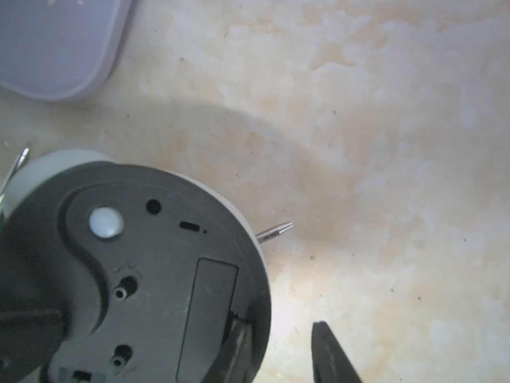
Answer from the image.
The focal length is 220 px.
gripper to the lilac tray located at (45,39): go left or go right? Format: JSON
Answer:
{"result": "left"}
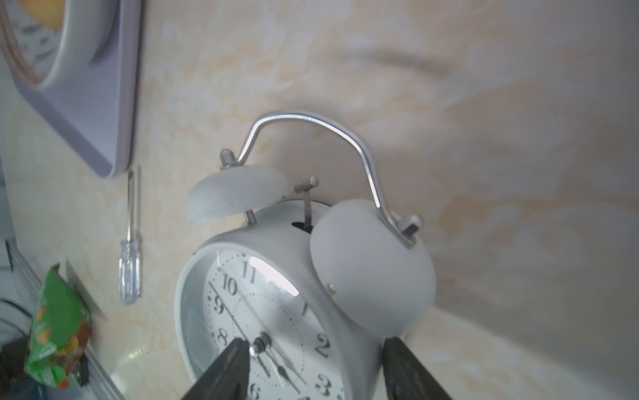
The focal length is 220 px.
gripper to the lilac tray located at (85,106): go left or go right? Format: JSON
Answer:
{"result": "left"}
